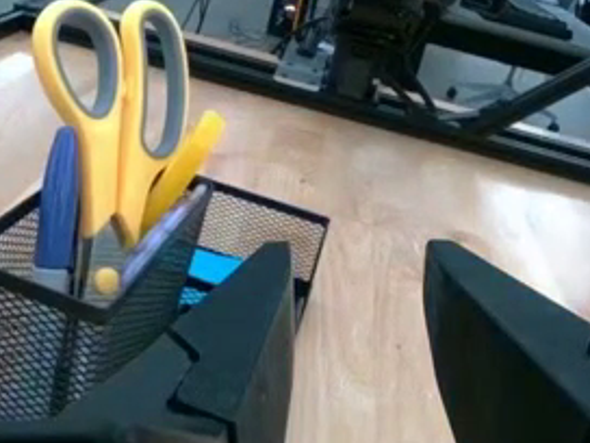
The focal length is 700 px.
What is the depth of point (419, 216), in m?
0.57
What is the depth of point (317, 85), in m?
0.77
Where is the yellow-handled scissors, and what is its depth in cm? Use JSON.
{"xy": [120, 163], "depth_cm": 27.2}
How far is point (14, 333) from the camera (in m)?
0.23
